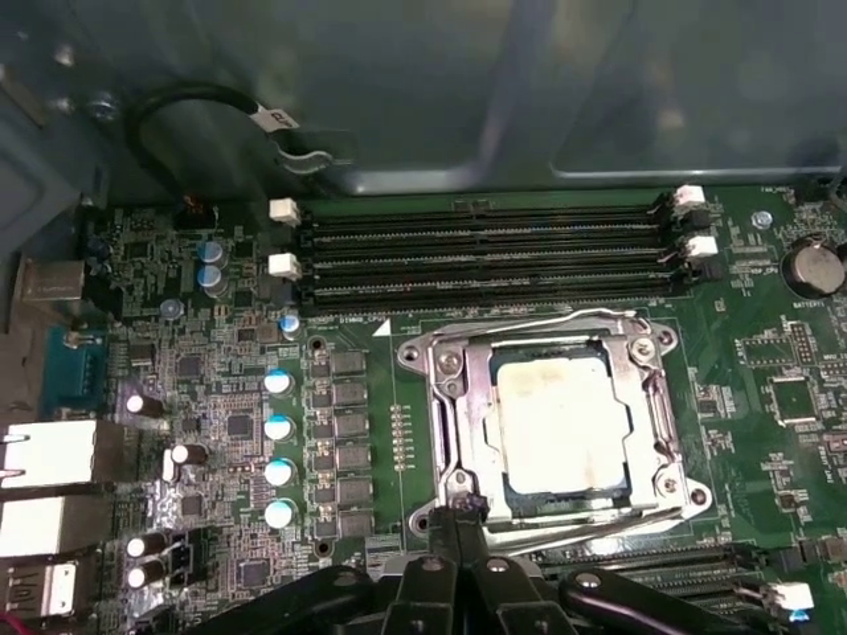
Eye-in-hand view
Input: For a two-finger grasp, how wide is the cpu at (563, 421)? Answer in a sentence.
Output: The cpu at (563, 421) has a width of 4.5 centimetres.
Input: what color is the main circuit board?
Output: The board is green.
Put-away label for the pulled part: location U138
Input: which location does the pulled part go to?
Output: It goes to location U138.
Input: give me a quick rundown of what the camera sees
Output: A motherboard is mounted in a metal chassis, with a processor in its socket and memory slots on both sides of it. Ports and capacitors run along the left, and a coin cell battery sits at the right. Dark gripper fingers reach in from the bottom edge.
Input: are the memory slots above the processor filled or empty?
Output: They look empty.
